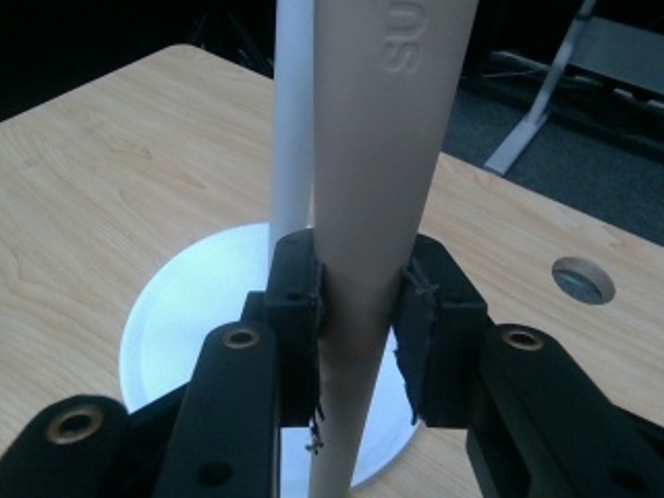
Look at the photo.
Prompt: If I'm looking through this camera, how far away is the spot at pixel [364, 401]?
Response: ~11.5 cm

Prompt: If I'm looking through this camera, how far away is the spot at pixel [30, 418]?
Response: ~26.3 cm

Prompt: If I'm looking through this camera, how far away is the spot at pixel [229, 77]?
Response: ~55.0 cm

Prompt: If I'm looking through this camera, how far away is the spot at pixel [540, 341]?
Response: ~7.1 cm

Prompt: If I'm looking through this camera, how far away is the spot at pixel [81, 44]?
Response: ~129.2 cm

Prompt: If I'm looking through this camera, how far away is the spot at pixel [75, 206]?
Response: ~38.2 cm

